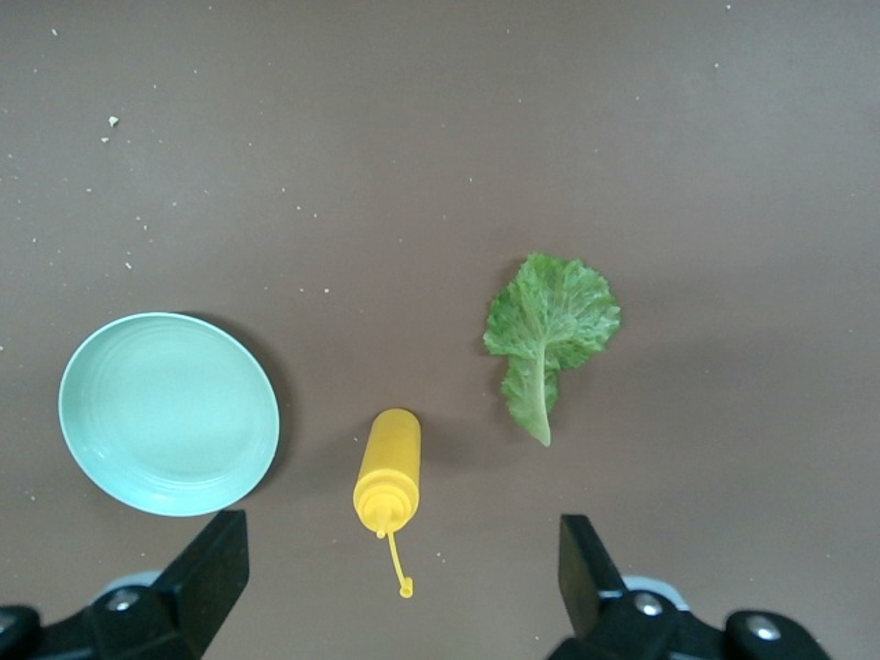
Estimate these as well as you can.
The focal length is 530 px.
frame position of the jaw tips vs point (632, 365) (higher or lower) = lower
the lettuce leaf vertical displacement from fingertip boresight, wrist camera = up 37 millimeters
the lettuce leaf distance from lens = 481 millimeters
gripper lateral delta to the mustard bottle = left 27 millimeters
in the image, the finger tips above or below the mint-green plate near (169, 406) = below
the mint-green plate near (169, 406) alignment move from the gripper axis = left 246 millimeters and down 49 millimeters
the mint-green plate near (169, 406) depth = 502 millimeters
